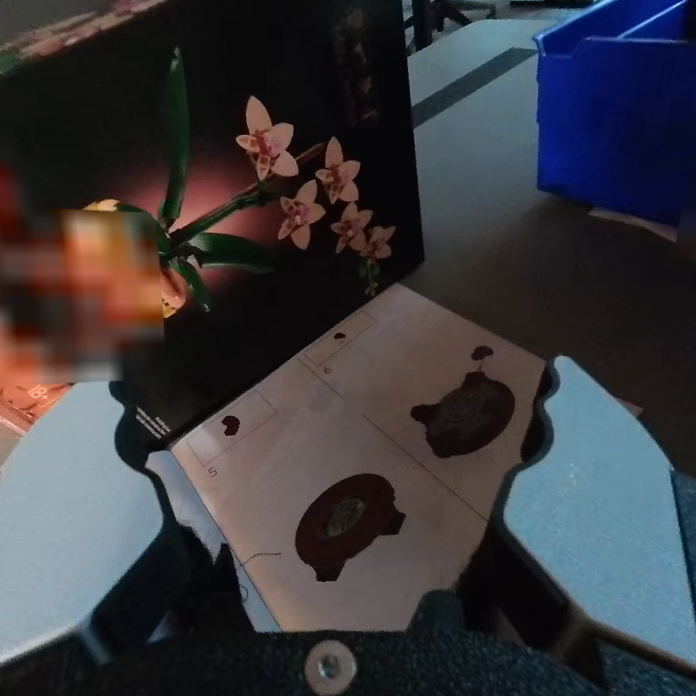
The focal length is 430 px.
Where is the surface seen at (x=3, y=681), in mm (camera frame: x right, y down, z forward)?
(-43, 42, 48)

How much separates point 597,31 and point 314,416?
32.5 cm

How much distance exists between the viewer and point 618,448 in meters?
0.086

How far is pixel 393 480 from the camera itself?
21.8 cm

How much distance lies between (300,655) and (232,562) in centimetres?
17.8

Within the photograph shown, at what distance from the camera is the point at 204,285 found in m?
0.226

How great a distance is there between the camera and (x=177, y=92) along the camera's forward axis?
0.177 meters

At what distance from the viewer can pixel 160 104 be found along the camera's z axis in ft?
0.573

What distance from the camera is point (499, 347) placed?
0.263 meters

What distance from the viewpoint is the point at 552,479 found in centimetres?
7.9

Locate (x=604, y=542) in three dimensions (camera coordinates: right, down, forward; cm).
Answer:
(4.0, 3.1, 6.7)

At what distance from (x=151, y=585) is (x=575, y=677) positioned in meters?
0.060

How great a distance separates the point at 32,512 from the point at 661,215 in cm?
35.6

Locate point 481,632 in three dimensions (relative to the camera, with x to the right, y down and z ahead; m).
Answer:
(0.053, 0.116, 0.168)

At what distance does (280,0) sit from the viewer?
185 millimetres

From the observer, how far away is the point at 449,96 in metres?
0.534
